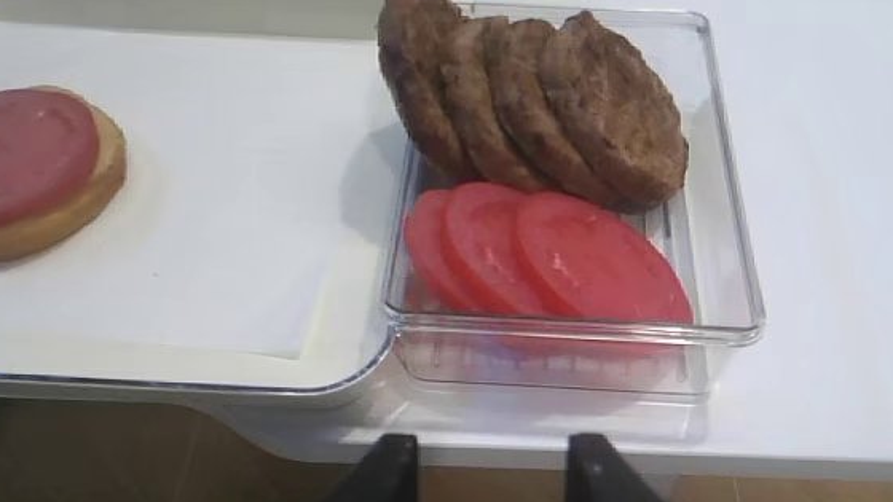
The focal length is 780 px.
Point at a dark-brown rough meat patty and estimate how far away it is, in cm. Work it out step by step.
Pixel: (616, 112)
Edges: (557, 34), (677, 190)
Span in the image = √((677 - 557)² + (190 - 34)²) = 197 px
Physical span ≈ 8.6 cm
Distance = focal length × physical span / span in the image = 780 × 8.6 / 197 = 34.1 cm
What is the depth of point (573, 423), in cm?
30.1
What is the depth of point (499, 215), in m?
0.306
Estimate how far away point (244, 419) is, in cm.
29.8
